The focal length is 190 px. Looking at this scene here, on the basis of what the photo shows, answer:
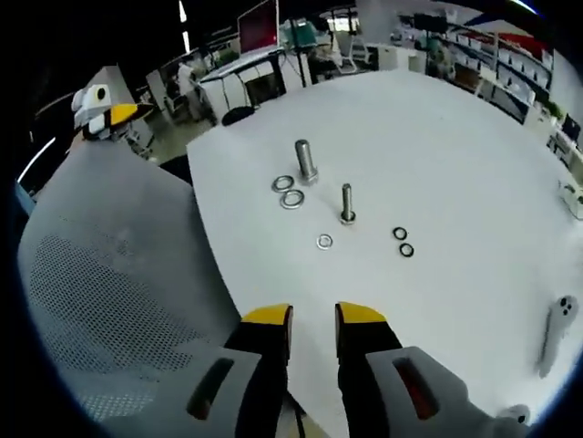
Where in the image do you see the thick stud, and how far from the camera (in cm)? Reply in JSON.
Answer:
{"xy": [304, 161], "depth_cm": 25.6}

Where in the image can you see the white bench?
(475, 173)

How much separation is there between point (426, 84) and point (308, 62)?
180.4 centimetres

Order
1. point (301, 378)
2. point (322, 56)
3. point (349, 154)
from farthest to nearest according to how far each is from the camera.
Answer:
1. point (322, 56)
2. point (349, 154)
3. point (301, 378)

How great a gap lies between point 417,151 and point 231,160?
0.370 meters

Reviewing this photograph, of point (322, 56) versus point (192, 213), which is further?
point (322, 56)

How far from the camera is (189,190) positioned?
1.171 ft

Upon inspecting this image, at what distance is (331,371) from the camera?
14.1 centimetres

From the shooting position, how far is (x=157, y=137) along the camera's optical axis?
11.878 ft

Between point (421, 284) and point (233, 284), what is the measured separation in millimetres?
216

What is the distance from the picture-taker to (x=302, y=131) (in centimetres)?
38.6

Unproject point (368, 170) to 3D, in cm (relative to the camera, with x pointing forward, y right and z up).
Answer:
(28.3, 9.9, 7.7)

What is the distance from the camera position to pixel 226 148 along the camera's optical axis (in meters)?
0.417

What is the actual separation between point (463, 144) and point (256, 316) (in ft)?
1.571

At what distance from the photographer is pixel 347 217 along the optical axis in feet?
0.748

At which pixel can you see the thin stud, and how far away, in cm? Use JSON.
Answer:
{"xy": [347, 203], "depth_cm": 20.9}

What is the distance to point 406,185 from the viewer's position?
25.3 centimetres

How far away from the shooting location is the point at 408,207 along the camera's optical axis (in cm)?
23.1

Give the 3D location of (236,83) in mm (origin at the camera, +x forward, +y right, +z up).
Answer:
(1747, -805, 1596)

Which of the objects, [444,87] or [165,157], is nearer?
[444,87]
